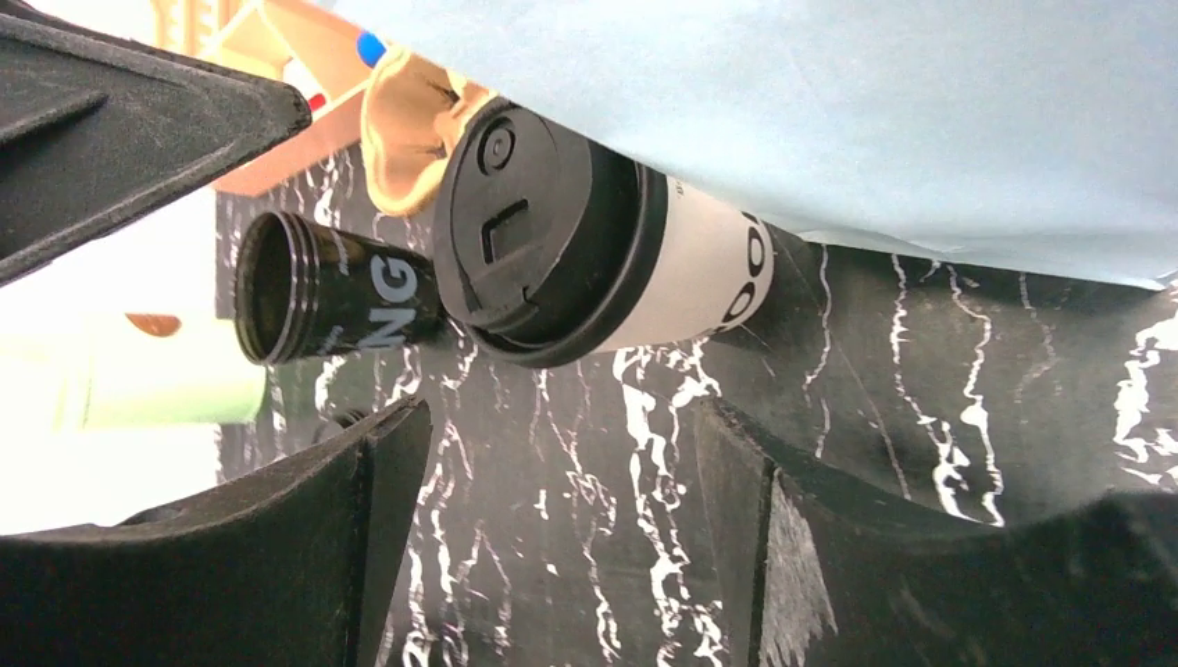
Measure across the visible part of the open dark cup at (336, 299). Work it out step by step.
Actual span ~ 7.2 cm
Opposite edges: (326, 226), (344, 353)
Span in pixels = sqrt((344 - 326)**2 + (353 - 226)**2) = 128 px
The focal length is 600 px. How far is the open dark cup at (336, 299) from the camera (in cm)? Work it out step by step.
Depth = focal length * actual span / span in pixels = 600 * 7.2 / 128 = 33.8 cm
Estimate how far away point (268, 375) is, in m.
0.573
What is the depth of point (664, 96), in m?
0.117
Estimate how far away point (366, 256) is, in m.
0.348
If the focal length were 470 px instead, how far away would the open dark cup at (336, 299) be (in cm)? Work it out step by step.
Depth = focal length * actual span / span in pixels = 470 * 7.2 / 128 = 26.4 cm
